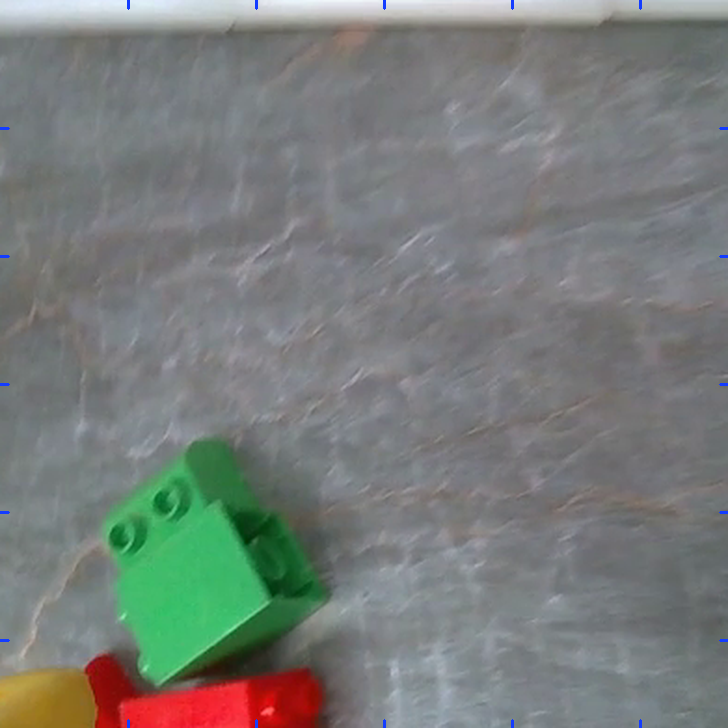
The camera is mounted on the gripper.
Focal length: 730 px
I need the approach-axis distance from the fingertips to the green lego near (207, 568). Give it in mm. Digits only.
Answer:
82
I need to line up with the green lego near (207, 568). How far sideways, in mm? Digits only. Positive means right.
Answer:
-65
